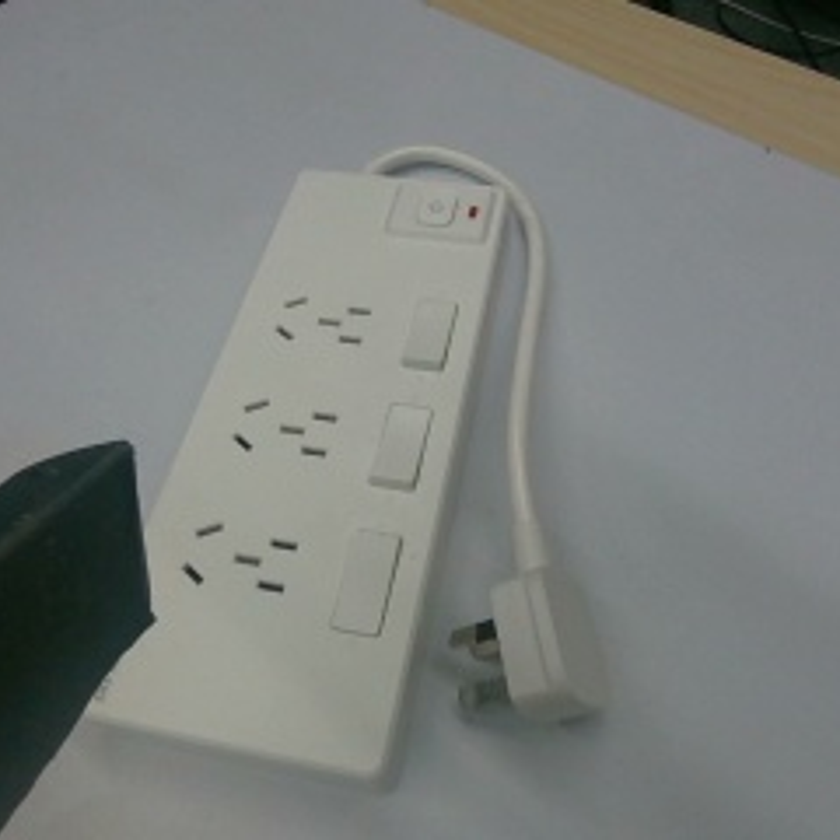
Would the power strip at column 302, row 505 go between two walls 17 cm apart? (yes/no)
yes
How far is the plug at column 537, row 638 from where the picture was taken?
The plug at column 537, row 638 sits about 19.2 cm away.
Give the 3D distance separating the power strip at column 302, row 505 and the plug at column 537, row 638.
About 7.9 cm, straight-line.
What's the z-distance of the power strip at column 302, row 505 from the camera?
The camera is 22.5 cm from the power strip at column 302, row 505.
